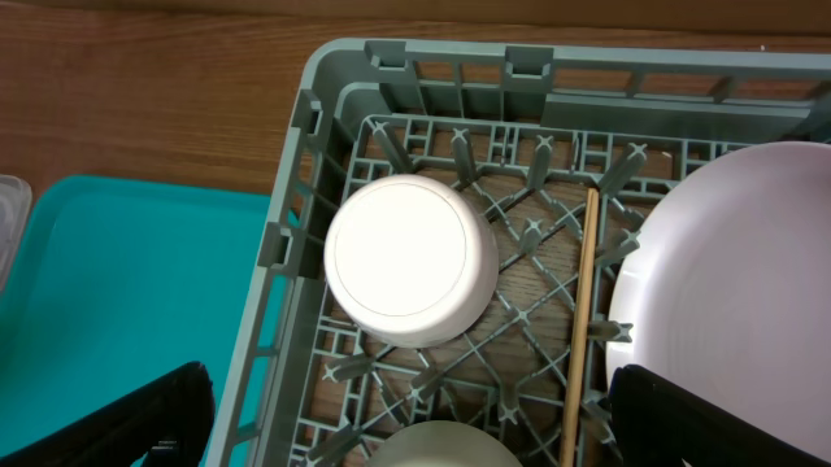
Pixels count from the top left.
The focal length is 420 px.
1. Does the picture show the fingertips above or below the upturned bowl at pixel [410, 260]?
Below.
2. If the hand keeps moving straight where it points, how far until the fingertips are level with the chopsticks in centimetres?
16 cm.
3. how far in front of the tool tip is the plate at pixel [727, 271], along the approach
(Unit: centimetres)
12 cm.
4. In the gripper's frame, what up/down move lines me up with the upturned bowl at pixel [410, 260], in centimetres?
5 cm down.
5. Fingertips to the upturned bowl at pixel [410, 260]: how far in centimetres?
16 cm.
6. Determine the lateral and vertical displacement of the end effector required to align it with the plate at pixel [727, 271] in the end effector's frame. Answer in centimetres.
16 cm right, then 4 cm down.
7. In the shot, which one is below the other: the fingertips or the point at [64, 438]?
The point at [64, 438].
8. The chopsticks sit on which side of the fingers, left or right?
Right.
